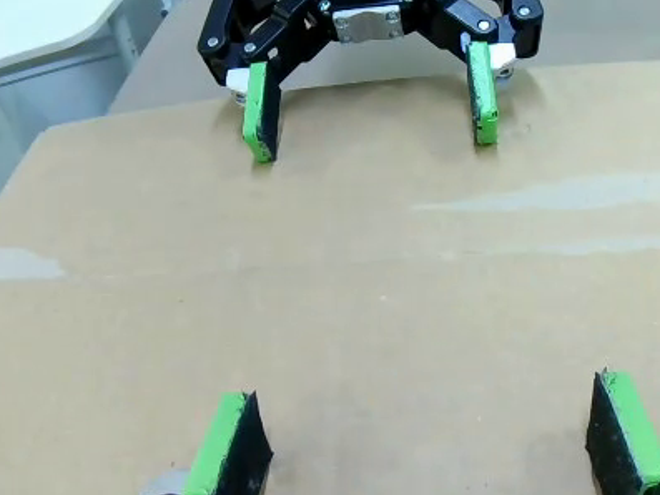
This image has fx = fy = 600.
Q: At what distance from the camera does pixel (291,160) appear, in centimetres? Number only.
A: 25.0
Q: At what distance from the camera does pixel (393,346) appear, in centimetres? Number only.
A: 16.9
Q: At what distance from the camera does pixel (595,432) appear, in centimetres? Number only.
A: 12.5
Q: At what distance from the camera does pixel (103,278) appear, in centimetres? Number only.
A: 21.6
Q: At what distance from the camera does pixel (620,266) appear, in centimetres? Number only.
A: 18.0
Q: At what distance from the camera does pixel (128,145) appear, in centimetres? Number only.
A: 28.3
